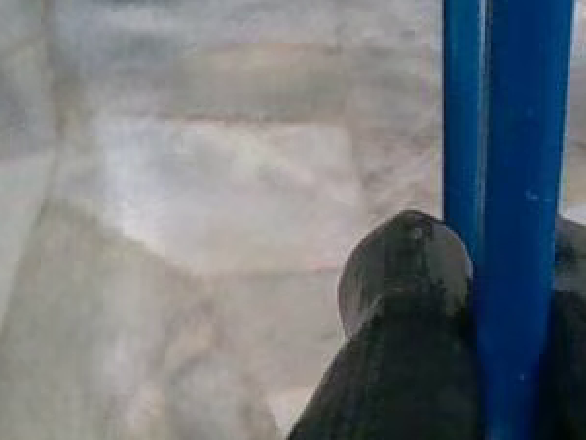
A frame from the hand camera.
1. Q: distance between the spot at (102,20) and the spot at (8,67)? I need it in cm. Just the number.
8.6
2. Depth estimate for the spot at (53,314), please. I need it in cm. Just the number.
75.0
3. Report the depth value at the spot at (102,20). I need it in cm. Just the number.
71.7
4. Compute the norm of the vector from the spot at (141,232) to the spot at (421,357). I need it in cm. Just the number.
70.4
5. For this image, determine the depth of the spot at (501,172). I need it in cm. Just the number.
6.4
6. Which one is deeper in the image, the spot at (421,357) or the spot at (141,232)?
spot at (141,232)
